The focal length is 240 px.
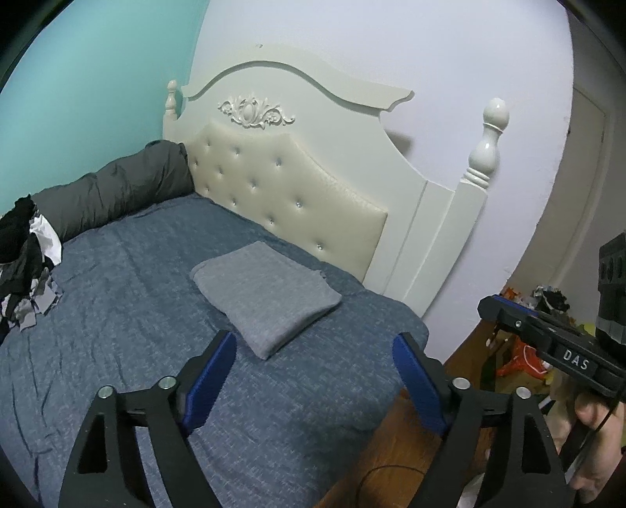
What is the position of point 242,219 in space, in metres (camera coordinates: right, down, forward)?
(-0.249, -0.167, 0.816)

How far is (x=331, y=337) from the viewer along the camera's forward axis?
1.594ft

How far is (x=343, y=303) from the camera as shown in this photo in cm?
56.3

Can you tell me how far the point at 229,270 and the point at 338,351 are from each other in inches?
12.55

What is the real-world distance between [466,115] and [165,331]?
84.2cm

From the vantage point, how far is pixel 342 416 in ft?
1.172

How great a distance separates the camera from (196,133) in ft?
2.634

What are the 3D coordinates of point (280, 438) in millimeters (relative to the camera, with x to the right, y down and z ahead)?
(-52, 276, 313)

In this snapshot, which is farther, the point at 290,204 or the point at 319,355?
the point at 290,204

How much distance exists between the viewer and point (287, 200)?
0.682 m

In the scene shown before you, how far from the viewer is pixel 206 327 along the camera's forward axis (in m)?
0.468

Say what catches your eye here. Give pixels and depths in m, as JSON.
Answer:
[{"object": "folded grey garment", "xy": [270, 293], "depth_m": 0.517}]

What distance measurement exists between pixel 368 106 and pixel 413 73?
0.173 metres

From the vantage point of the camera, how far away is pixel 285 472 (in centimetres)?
26.5

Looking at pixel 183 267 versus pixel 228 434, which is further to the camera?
pixel 183 267

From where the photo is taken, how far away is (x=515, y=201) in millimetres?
390

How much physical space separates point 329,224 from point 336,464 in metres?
0.552

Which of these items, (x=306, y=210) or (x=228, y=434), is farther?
(x=306, y=210)
